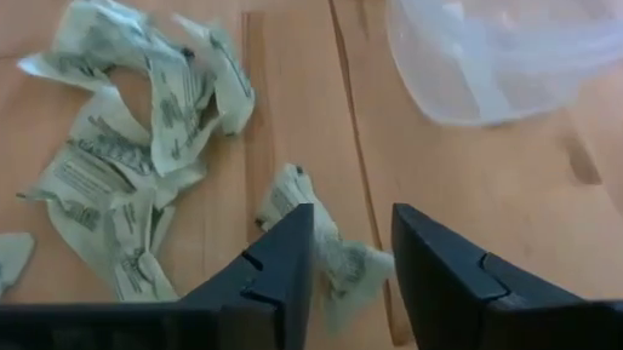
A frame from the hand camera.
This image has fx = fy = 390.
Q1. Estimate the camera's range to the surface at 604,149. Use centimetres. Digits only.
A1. 14.6

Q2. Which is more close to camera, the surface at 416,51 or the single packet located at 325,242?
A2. single packet located at 325,242

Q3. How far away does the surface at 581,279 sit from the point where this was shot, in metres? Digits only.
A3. 0.126

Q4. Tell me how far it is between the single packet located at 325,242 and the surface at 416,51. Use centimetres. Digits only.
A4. 8.9

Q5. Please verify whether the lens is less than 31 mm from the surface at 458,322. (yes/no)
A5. no

